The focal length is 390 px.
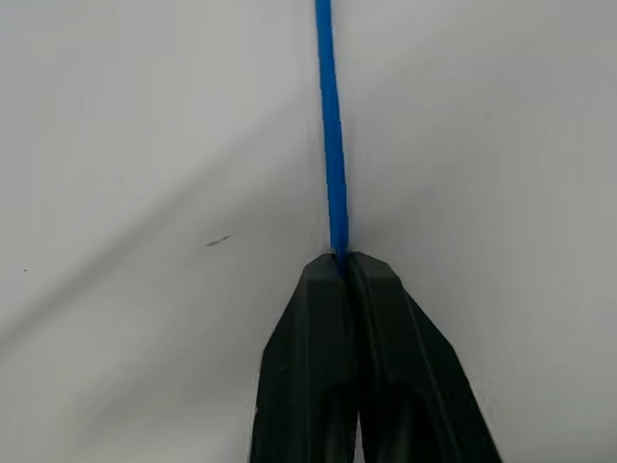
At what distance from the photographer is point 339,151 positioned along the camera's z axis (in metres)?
0.104

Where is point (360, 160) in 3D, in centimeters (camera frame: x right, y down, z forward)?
(1.4, -1.9, 10.3)

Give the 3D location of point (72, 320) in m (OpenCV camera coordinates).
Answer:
(-0.065, 0.024, 0.104)

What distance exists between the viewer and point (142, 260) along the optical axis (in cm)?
10.6

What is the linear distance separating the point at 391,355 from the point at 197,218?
0.218 feet

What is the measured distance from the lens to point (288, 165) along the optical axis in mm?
105

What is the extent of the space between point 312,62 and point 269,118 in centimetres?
2.0

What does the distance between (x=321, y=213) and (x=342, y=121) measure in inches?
1.01

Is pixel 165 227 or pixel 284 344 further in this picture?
pixel 165 227

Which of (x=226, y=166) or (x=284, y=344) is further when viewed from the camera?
(x=226, y=166)

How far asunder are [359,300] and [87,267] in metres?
0.079

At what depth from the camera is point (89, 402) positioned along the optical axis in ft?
0.329

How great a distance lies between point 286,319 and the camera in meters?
0.071

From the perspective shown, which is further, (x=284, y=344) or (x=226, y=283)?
(x=226, y=283)

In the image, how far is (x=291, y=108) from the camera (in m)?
0.107

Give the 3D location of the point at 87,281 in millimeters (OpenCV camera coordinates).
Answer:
(-61, 14, 106)

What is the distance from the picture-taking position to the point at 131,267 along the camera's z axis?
0.348 feet

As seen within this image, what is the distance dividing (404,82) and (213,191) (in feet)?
0.197

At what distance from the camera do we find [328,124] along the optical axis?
10.4 cm

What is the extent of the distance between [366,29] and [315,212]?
0.172ft

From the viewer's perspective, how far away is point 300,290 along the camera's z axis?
7.6 centimetres
